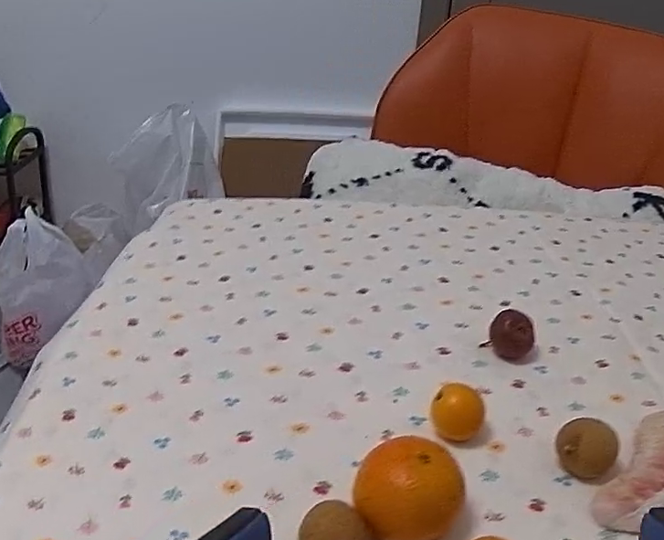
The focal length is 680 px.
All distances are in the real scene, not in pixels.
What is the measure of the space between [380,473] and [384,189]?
602 mm

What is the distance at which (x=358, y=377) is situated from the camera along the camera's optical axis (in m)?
0.33

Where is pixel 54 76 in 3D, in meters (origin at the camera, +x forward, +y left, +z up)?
(1.677, 0.759, 0.529)

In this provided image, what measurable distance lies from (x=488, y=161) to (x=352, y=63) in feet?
2.90

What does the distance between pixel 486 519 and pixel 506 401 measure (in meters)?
0.08

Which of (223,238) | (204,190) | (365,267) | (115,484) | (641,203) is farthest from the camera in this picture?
(204,190)

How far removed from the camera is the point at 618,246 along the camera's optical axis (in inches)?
19.85

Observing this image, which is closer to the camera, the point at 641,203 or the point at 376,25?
the point at 641,203

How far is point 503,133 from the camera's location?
0.88 m

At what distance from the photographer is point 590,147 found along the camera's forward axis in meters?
0.83

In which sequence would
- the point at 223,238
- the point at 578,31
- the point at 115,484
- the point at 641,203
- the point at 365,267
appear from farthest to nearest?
the point at 578,31
the point at 641,203
the point at 223,238
the point at 365,267
the point at 115,484

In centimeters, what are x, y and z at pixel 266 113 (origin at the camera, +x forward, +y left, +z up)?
(172.0, 17.6, 40.1)

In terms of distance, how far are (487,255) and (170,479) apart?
289 mm

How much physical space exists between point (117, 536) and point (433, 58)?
77.3 cm

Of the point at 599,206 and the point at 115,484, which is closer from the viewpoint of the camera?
the point at 115,484

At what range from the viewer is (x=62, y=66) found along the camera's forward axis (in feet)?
5.47

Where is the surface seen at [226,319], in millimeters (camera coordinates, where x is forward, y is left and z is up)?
(382, 60, -27)

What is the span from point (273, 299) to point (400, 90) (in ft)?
1.79

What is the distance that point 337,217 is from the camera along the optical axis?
52.5 cm

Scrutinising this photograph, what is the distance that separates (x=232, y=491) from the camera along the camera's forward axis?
0.26 meters

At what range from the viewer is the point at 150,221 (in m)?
1.57

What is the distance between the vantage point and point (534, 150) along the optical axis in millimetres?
871

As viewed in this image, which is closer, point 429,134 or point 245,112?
point 429,134
